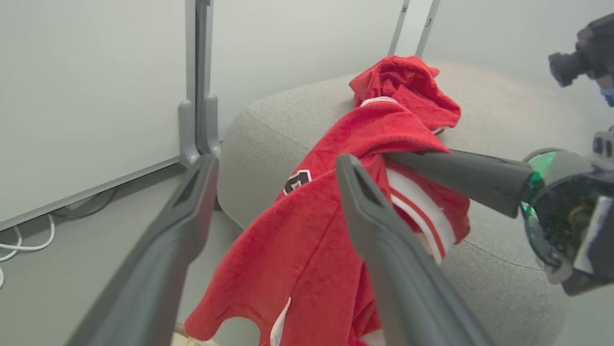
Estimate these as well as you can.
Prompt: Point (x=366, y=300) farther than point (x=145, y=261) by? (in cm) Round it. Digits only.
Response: 13

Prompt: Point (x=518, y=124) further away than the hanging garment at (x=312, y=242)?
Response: yes

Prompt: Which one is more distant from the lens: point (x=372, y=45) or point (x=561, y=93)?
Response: point (x=372, y=45)

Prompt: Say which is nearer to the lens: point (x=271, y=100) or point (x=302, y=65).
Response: point (x=271, y=100)

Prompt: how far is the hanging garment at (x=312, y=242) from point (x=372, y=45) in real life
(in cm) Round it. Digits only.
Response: 131

